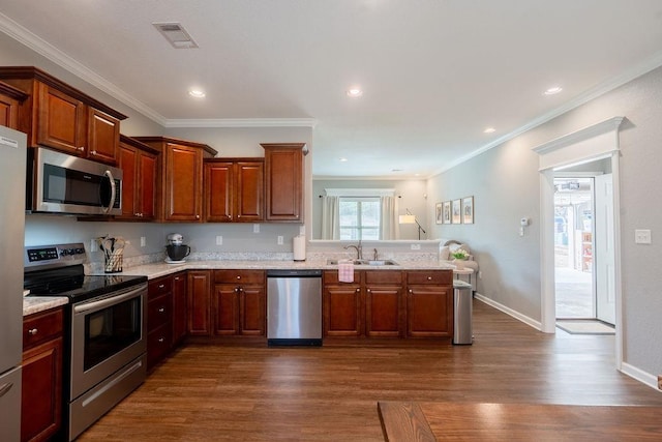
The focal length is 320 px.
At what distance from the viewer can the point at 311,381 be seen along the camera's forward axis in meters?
2.76

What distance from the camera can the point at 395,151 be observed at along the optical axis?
19.9 ft

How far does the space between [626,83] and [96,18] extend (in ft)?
14.0

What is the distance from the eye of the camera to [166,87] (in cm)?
322

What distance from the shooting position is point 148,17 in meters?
2.15

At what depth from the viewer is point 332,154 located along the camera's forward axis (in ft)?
20.7

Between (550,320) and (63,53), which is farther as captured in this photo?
(550,320)

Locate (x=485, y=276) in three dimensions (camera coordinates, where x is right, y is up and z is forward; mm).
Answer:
(2675, -966, 5621)

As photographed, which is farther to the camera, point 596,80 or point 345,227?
point 345,227

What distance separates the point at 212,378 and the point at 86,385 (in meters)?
0.98

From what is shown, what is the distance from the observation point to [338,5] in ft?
6.66

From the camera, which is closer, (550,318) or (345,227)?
(550,318)

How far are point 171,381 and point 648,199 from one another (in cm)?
429

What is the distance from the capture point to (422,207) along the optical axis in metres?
9.19

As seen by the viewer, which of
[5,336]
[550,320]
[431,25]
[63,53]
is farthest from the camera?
[550,320]

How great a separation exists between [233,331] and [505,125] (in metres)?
4.34

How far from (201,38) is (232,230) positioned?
2.35m

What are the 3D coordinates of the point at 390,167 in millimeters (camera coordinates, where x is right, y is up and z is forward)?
(1400, 1266, 7648)

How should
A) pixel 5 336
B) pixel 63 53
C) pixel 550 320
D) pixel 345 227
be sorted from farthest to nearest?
pixel 345 227, pixel 550 320, pixel 63 53, pixel 5 336

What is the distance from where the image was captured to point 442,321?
3.58 metres

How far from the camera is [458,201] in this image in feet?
22.3

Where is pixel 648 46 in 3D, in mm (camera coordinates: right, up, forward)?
(2409, 1328, 2469)

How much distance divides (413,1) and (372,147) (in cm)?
375
